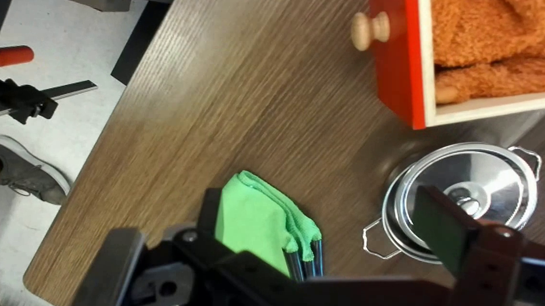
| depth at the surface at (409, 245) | 299 millimeters |
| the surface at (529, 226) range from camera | 319 millimeters |
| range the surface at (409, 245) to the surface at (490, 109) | 141 millimeters |
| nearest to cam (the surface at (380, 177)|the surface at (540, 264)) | the surface at (540, 264) |
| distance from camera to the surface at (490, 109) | 201 millimeters |
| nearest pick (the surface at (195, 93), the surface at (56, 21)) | the surface at (195, 93) |
